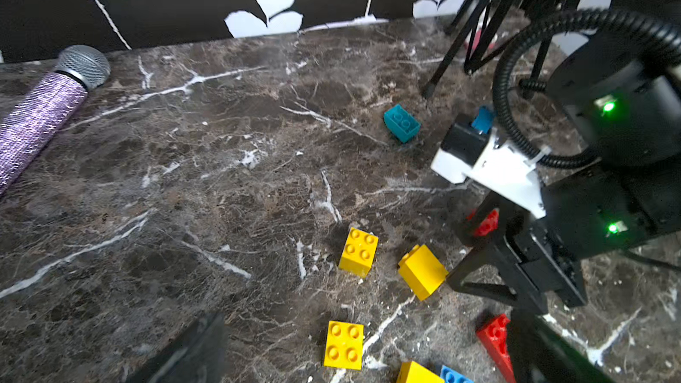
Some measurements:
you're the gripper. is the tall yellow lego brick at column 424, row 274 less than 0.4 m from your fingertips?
yes
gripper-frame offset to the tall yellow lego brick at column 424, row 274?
0.066 m right, 0.149 m down and 0.156 m forward
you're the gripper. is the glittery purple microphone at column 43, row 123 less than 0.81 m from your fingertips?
yes
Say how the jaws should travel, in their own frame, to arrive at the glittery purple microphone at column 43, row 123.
0.361 m left, 0.027 m down and 0.247 m forward
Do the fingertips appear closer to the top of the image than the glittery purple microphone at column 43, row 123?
no
